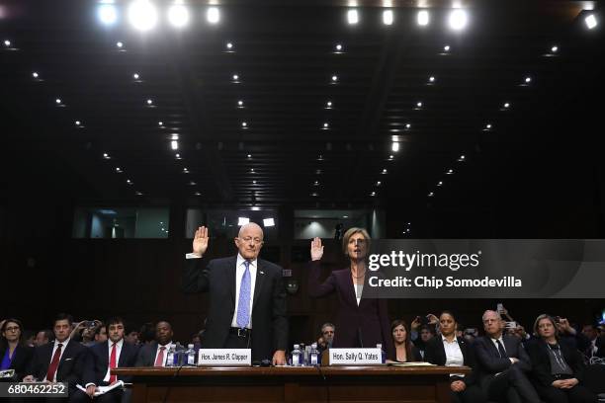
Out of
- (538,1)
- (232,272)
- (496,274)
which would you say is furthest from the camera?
(496,274)

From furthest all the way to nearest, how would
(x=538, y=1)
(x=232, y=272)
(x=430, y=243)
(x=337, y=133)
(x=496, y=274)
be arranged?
1. (x=430, y=243)
2. (x=337, y=133)
3. (x=496, y=274)
4. (x=538, y=1)
5. (x=232, y=272)

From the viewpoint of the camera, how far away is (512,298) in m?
14.0

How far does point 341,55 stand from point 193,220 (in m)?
7.28

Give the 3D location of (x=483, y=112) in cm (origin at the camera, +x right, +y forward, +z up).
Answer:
(328, 1000, 162)

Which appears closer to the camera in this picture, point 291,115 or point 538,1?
point 538,1

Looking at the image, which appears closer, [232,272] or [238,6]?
[232,272]

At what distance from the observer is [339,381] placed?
226cm

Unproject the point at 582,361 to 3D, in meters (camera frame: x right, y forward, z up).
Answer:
(2.37, 4.69, -1.35)

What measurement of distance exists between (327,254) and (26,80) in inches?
299

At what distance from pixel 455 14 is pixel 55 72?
604 cm

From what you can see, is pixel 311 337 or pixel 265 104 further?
pixel 311 337

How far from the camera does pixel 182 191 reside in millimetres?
14000

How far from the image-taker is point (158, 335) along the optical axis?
5.46 m

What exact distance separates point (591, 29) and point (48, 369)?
24.7ft

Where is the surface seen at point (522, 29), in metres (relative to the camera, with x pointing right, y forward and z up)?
(2.94, 7.41, 2.31)

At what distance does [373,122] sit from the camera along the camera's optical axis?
411 inches

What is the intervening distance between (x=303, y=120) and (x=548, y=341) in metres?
6.62

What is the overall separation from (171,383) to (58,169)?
11.3 metres

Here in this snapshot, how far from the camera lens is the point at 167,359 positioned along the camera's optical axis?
2.59 m

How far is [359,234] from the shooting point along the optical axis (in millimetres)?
3242

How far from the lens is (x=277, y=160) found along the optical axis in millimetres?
12211

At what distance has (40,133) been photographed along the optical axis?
10.8 meters
